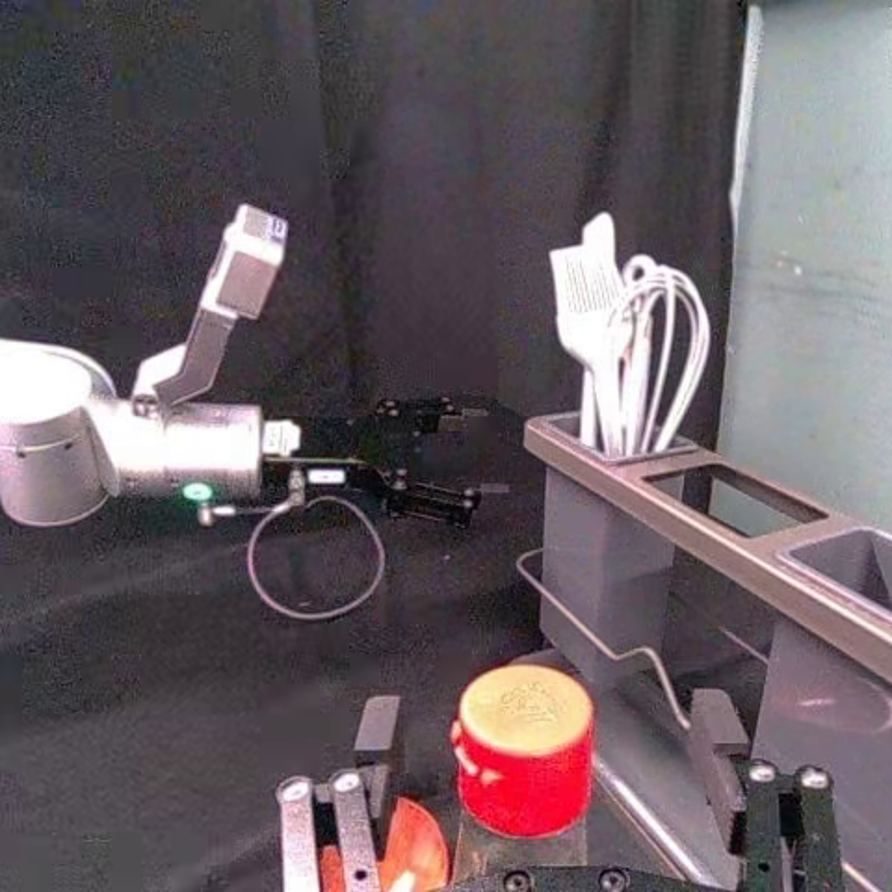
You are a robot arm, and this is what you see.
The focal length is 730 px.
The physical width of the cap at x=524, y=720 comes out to 2.9 centimeters.
